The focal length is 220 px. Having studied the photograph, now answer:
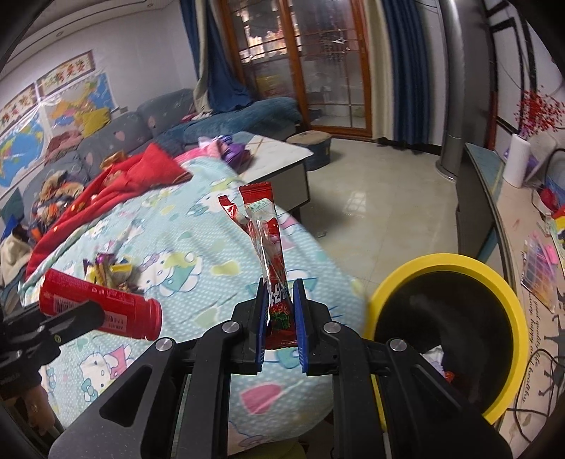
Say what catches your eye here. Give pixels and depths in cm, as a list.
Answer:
- red wrapper (269, 247): 12.5 cm
- bottle (132, 309): 11.8 cm
- yellow-rimmed bin (445, 263): 25.2 cm
- bedspread (184, 254): 29.1 cm

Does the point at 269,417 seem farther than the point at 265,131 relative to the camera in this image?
No

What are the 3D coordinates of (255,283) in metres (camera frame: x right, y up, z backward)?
(-0.027, -0.055, -0.229)

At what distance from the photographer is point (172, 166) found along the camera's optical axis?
18.93 inches

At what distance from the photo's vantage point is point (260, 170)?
0.805m

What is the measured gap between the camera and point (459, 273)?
243mm

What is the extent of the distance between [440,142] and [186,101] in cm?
311.6

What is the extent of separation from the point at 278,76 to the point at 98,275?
2.676 meters

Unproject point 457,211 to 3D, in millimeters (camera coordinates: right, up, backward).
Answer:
(997, 116, -916)

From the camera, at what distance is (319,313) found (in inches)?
3.64

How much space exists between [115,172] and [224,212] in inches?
21.49

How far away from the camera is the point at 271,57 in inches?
76.43

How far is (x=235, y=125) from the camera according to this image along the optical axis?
1.562 meters

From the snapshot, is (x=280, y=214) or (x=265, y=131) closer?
(x=280, y=214)

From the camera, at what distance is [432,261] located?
0.261 metres

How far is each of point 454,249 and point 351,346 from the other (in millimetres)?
1145

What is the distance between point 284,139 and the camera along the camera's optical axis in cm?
202.0

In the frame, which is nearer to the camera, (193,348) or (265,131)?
(193,348)
